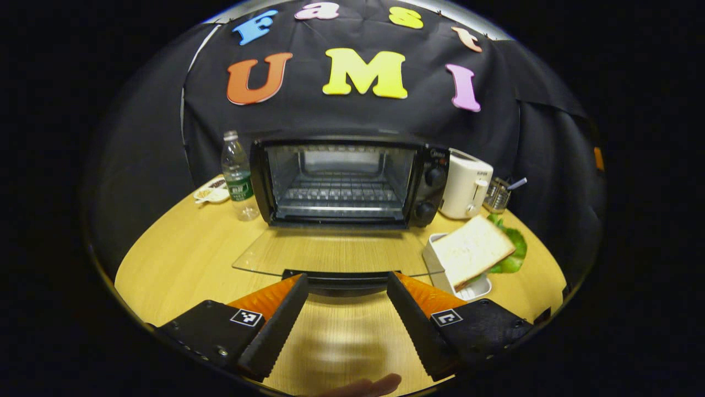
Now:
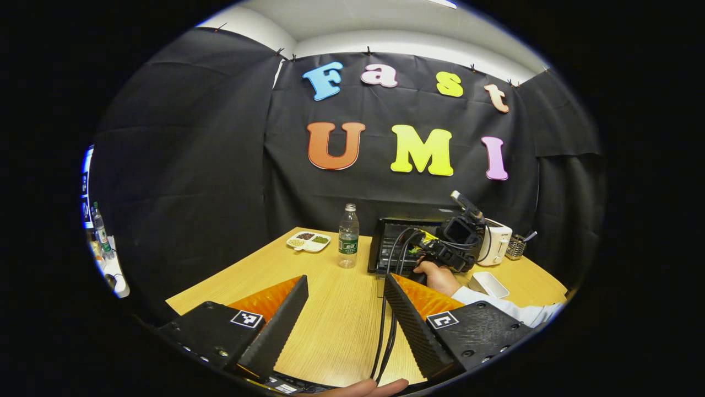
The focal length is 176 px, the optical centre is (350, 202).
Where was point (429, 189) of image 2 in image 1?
[376, 113]
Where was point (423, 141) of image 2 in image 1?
[366, 62]
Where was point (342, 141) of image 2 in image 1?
[264, 73]
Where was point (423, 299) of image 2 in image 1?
on the gripper
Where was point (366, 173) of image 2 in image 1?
[293, 100]
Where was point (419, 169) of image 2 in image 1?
[361, 90]
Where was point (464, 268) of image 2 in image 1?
[418, 221]
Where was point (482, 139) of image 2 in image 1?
[447, 66]
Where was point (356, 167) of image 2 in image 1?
[280, 96]
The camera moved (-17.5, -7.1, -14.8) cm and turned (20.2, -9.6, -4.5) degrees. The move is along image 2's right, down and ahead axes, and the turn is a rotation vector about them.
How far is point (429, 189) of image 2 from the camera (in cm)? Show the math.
Match in image 1: (376, 113)
Lens distortion: too large to triangulate
Depth ≈ 81.1 cm
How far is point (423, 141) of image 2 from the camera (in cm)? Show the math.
Match in image 1: (366, 62)
Lens distortion: too large to triangulate
Depth ≈ 80.9 cm
